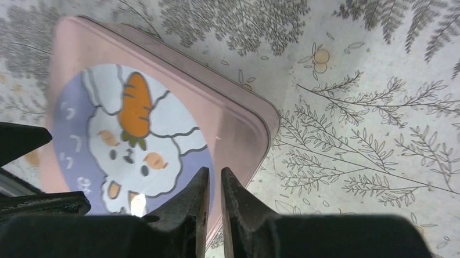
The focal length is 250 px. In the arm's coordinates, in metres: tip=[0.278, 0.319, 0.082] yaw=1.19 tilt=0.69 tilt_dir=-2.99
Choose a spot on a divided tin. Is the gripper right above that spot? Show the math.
Divided tin: pixel (151, 119)
Going straight down, the gripper lands at: (226, 162)
Offset right in the image ~ -0.057 m
Offset up in the image ~ 0.026 m
Image right, in the arm's axes = (cos(yaw), sin(yaw)) = (cos(1.19), sin(1.19)) = (0.372, 0.928)
Image up, in the arm's axes = (-sin(yaw), cos(yaw)) = (-0.928, 0.372)
Move = offset right * image right + offset up * image up = -0.057 * (0.372, 0.928) + 0.026 * (-0.928, 0.372) = (-0.045, -0.043) m
Target = tip + move = (0.278, 0.319) + (-0.045, -0.043) = (0.233, 0.276) m
Length of the move = sqrt((-0.045)**2 + (-0.043)**2) = 0.062 m
Lined up (within 0.02 m)? 0.062 >= 0.02, so no
